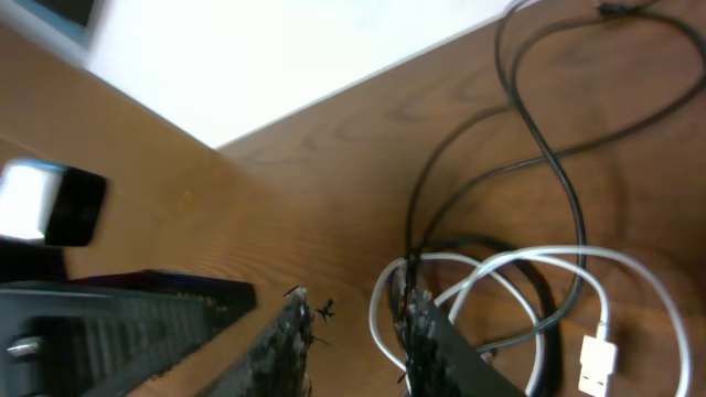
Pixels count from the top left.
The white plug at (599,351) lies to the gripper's right.
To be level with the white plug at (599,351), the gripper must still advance 57 mm.
